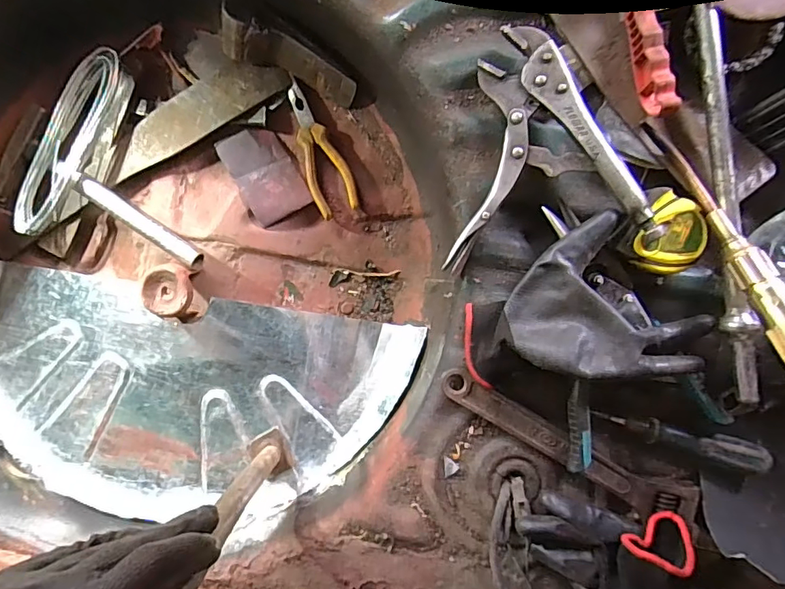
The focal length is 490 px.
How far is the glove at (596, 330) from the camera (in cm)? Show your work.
Opposite edges: (498, 320), (715, 320)
Physical size parallel to the image plane ≈ 18.2 cm
Apparent size = 715 − 498 = 217 px
Distance = focal length × physical size ÷ apparent size = 490 × 18.2 ÷ 217 = 41.1 cm
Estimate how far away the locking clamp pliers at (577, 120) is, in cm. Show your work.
Opposite edges: (537, 28), (442, 268)
Physical size parallel to the image plane ≈ 21.5 cm
Apparent size = √((537 − 442)² + (268 − 28)²) = 258 px
Distance = focal length × physical size ÷ apparent size = 490 × 21.5 ÷ 258 = 40.8 cm
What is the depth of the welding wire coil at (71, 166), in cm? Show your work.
Opposite edges: (108, 47), (27, 235)
Physical size parallel to the image plane ≈ 22.9 cm
Apparent size = √((108 − 27)² + (235 − 47)²) = 205 px
Distance = focal length × physical size ÷ apparent size = 490 × 22.9 ÷ 205 = 54.7 cm
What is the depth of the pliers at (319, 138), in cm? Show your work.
Opposite edges: (289, 88), (331, 217)
Physical size parallel to the image plane ≈ 15.6 cm
Apparent size = √((331 − 289)² + (217 − 88)²) = 136 px
Distance = focal length × physical size ÷ apparent size = 490 × 15.6 ÷ 136 = 56.2 cm
